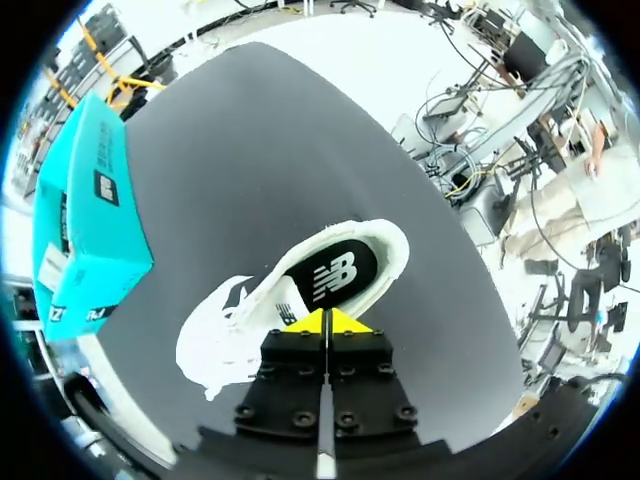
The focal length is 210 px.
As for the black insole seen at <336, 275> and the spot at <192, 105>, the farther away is the spot at <192, 105>.
